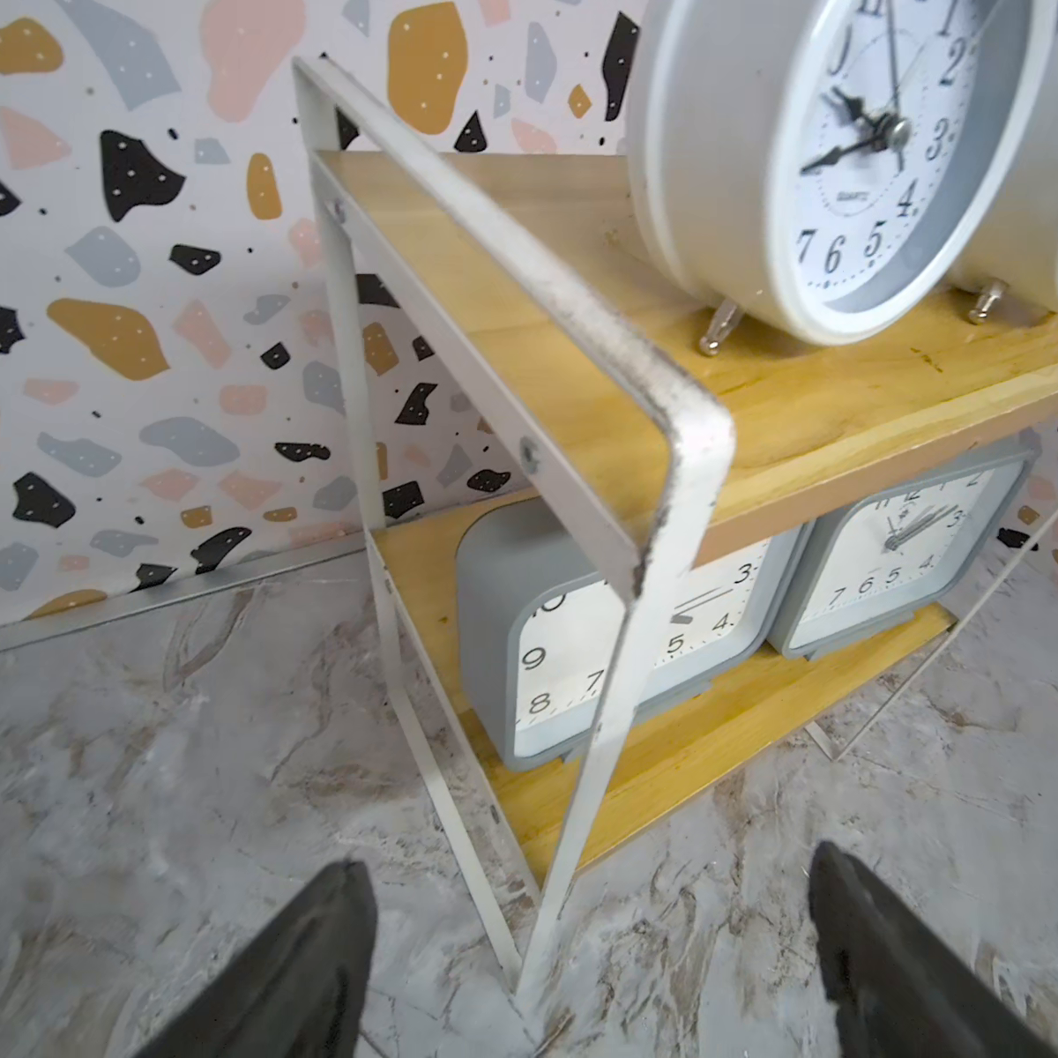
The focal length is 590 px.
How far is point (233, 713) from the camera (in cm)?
41.0
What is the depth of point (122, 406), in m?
0.389
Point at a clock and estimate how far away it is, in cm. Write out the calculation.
Pixel: (847, 196)
Edge pixels: (630, 175), (1002, 175)
Span in the image = 1002 − 630 = 372 px
True span ≈ 8.9 cm
Distance = focal length × true span ÷ span in the image = 590 × 8.9 ÷ 372 = 14.1 cm
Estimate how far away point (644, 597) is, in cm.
10.5
